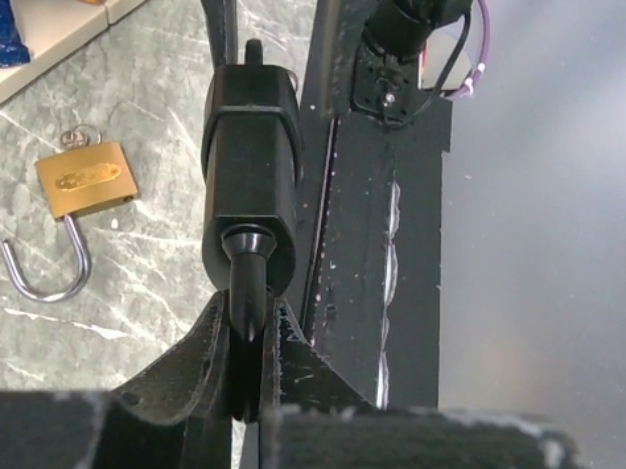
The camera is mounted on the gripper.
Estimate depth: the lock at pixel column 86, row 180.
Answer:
402 mm.
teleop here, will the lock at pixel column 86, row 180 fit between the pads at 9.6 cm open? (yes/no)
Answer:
Yes.
